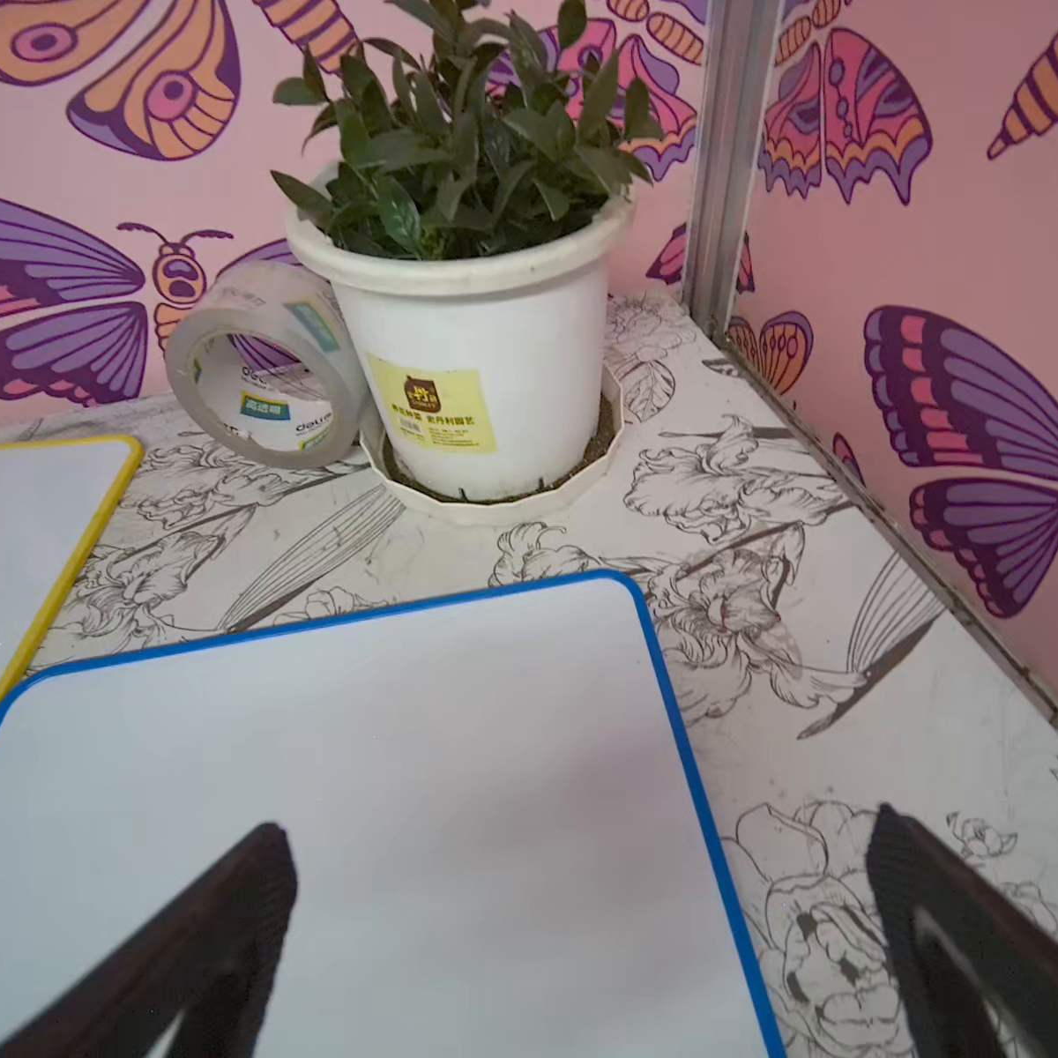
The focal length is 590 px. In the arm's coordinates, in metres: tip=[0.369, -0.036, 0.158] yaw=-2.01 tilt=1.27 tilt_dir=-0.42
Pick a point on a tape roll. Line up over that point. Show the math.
Tape roll: pixel (283, 321)
Spot straight below the gripper: (607, 1024)
Offset right in the picture ≈ -0.161 m
Offset up in the picture ≈ 0.254 m
Picture right, in the arm's axes = (cos(yaw), sin(yaw)) = (cos(-2.01), sin(-2.01)) = (-0.425, -0.905)
Picture up, in the arm's axes = (-sin(yaw), cos(yaw)) = (0.905, -0.425)
Move = offset right × picture right + offset up × picture up = -0.161 × (-0.425, -0.905) + 0.254 × (0.905, -0.425) = (0.298, 0.038) m
Goal = tip + move = (0.369, -0.036) + (0.298, 0.038) = (0.667, 0.002) m
Distance to move = √(0.298² + 0.038²) = 0.300 m
Lined up before the move (within 0.02 m)? 0.300 ≥ 0.02, so no
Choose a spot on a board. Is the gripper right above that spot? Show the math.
Board: pixel (459, 747)
Spot straight below the gripper: (607, 1024)
Offset right in the picture ≈ -0.063 m
Offset up in the picture ≈ 0.087 m
Picture right, in the arm's axes = (cos(yaw), sin(yaw)) = (cos(-2.01), sin(-2.01)) = (-0.425, -0.905)
Picture up, in the arm's axes = (-sin(yaw), cos(yaw)) = (0.905, -0.425)
Move = offset right × picture right + offset up × picture up = -0.063 × (-0.425, -0.905) + 0.087 × (0.905, -0.425) = (0.106, 0.020) m
Goal = tip + move = (0.369, -0.036) + (0.106, 0.020) = (0.475, -0.016) m
Distance to move = √(0.106² + 0.020²) = 0.108 m
Lined up (within 0.02 m)? 0.108 ≥ 0.02, so no
